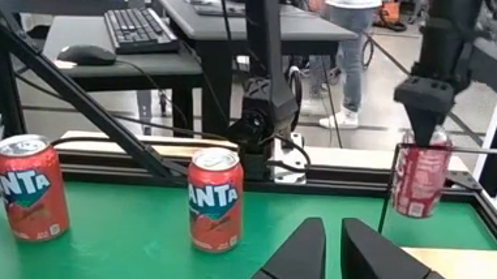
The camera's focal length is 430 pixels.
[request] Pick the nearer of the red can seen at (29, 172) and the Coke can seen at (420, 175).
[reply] That's the red can.
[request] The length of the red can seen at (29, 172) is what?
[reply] 129 millimetres or so.
